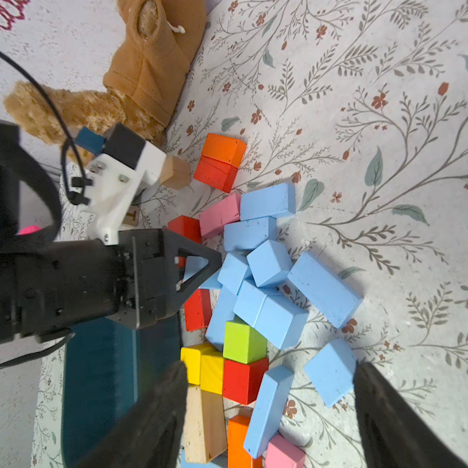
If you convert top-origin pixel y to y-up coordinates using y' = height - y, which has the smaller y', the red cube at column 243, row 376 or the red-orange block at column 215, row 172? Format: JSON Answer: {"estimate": "the red cube"}
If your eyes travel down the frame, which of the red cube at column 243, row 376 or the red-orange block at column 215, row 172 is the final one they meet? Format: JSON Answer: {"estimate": "the red cube"}
